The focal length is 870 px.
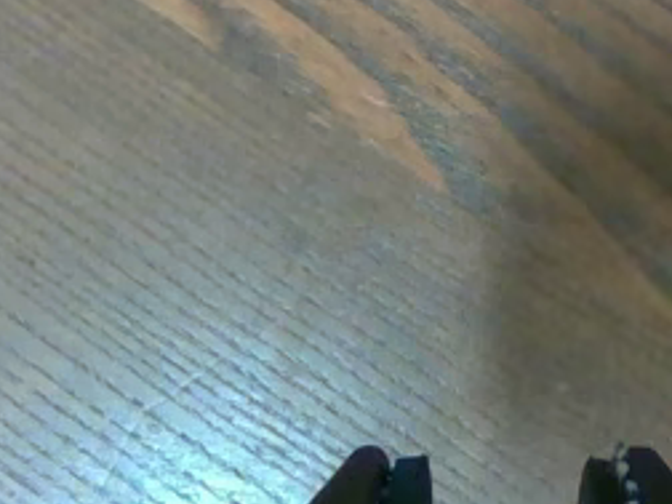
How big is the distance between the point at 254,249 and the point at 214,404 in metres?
0.034

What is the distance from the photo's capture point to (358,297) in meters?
0.191

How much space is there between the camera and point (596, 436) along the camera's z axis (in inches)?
7.20

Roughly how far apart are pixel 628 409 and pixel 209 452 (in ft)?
0.295

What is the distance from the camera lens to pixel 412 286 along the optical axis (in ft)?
0.621

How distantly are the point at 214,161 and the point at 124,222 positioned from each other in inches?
0.92

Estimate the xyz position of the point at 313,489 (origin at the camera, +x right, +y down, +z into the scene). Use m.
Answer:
(-0.004, 0.050, 0.192)

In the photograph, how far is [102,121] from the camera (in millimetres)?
200

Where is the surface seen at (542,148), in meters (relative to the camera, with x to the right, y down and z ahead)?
(0.045, -0.023, 0.186)

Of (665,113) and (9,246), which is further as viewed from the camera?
(9,246)

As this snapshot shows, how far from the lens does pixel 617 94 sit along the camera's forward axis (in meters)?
0.183

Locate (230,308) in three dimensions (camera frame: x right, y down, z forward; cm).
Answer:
(-2.1, 1.2, 19.5)

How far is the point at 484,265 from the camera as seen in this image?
0.187 metres

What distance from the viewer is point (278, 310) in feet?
0.635

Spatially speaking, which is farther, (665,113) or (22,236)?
(22,236)

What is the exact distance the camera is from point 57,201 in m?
0.201

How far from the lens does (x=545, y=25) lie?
0.186 metres

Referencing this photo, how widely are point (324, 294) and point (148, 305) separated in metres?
0.038

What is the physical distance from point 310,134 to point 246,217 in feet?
0.074

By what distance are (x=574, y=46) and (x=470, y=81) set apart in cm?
2.5
